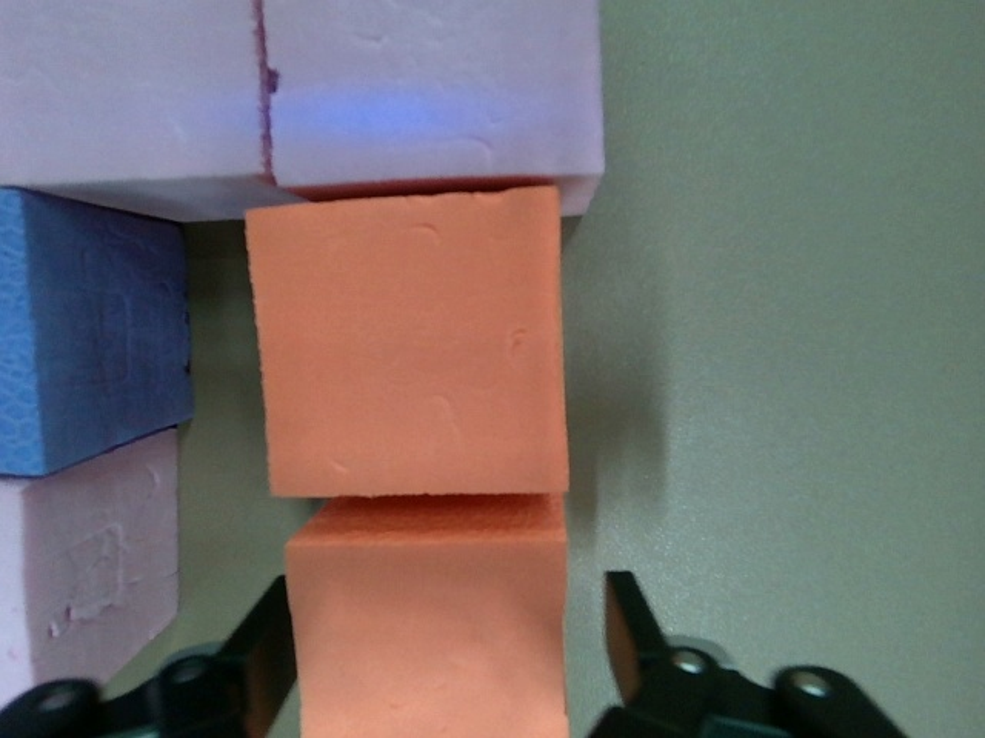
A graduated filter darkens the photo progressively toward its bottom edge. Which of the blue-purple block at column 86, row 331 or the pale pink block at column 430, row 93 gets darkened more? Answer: the blue-purple block
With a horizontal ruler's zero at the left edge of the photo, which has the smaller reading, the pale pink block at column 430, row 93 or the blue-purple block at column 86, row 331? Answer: the blue-purple block
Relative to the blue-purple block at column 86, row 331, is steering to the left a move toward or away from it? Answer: toward
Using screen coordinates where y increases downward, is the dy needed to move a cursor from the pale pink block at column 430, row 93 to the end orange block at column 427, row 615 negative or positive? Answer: positive
